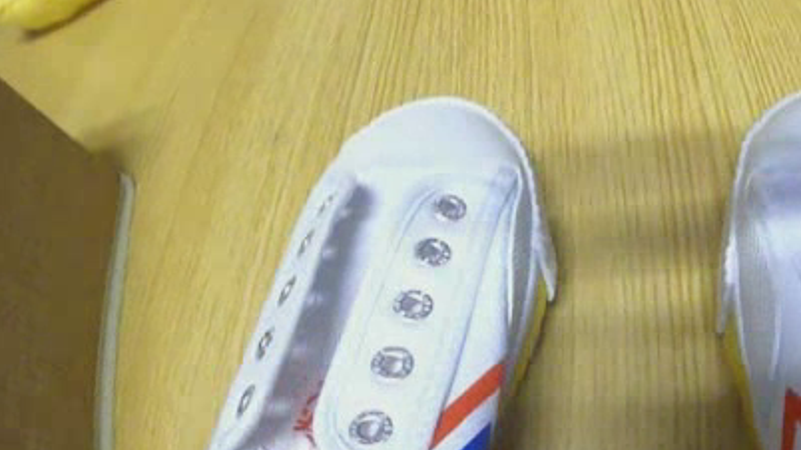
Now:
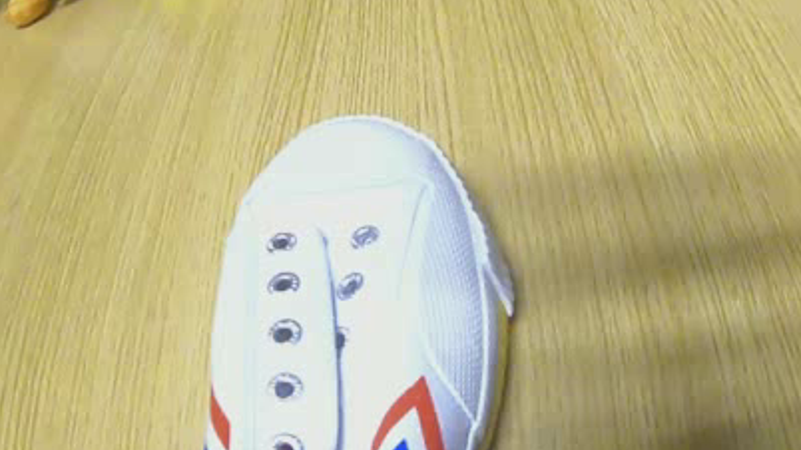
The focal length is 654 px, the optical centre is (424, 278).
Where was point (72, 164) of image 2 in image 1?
[364, 98]
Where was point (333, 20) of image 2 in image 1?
out of view
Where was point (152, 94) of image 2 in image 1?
[465, 27]
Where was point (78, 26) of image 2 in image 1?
out of view
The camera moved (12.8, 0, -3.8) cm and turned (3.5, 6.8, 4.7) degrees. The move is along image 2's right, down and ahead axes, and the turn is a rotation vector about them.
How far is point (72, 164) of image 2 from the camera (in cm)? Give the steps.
In image 1: (364, 98)
Lens distortion: too large to triangulate
Estimated depth: about 32.1 cm
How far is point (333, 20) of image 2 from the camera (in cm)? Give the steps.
In image 1: out of view, so can't triangulate
Estimated depth: about 32.5 cm
